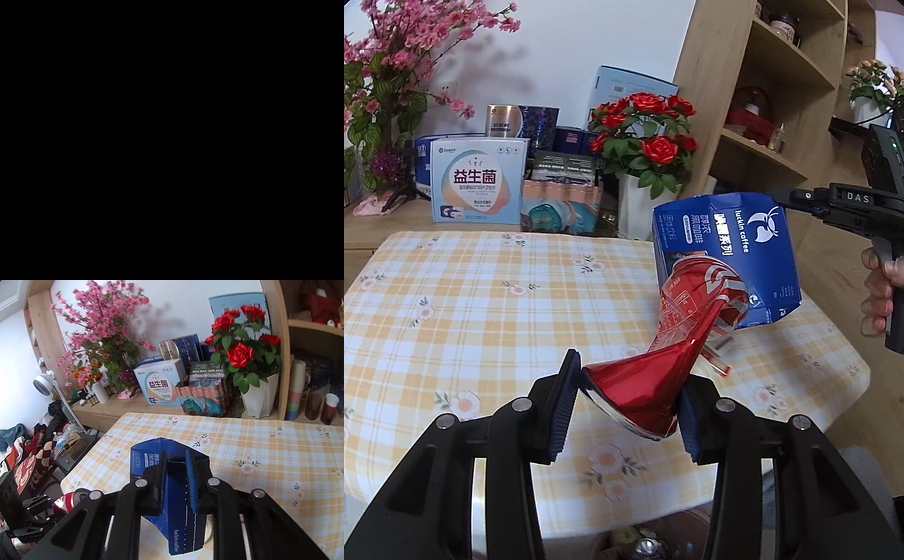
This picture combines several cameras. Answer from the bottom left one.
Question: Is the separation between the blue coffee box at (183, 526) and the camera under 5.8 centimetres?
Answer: No

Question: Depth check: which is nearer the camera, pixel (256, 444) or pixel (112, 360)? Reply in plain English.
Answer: It's pixel (256, 444).

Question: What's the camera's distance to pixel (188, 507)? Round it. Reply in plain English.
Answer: It's about 12 centimetres away.

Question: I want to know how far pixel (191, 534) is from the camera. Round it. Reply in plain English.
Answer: Looks like 12 centimetres.

